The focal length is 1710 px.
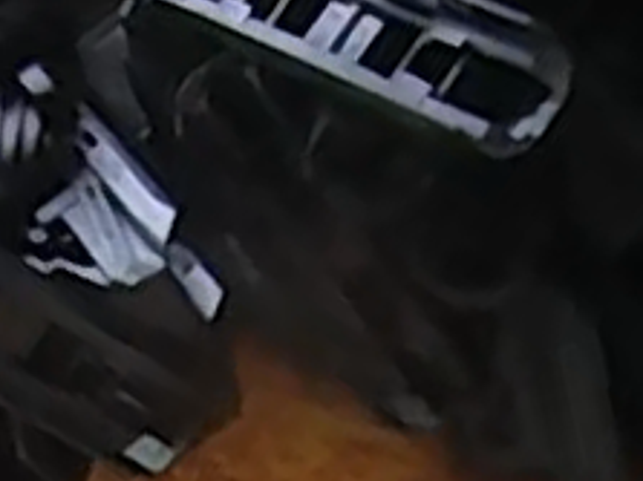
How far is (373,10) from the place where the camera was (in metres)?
0.27

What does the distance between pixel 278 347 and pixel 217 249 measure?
35 mm

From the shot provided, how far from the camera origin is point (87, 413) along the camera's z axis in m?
0.28

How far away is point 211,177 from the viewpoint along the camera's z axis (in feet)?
0.94

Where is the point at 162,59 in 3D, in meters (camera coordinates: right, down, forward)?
(-0.027, -0.031, 0.292)

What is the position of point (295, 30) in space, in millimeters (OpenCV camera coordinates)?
(-4, -33, 271)

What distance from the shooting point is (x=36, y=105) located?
30.2 centimetres

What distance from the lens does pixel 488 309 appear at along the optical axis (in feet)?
0.90

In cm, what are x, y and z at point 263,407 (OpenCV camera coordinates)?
(-1.1, 3.1, 31.4)

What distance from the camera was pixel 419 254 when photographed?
0.27 metres

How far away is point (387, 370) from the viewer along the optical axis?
0.30 metres

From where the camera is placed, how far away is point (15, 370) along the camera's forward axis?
0.923 ft

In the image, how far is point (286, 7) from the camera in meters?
0.27
